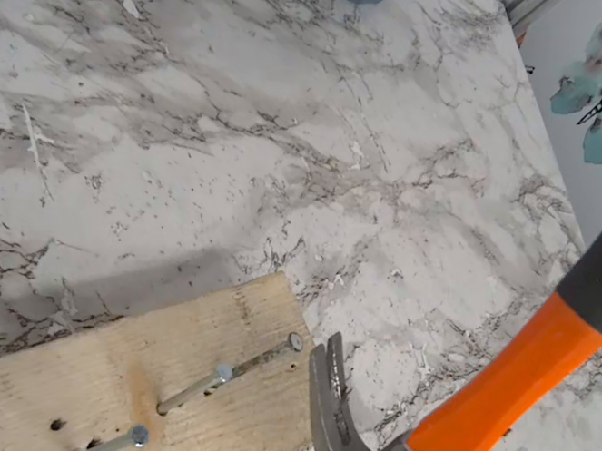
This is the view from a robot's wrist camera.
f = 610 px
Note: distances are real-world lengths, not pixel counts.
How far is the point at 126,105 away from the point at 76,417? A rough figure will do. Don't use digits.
seven inches
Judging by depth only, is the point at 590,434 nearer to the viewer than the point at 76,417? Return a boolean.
false
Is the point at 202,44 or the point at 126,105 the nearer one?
the point at 126,105
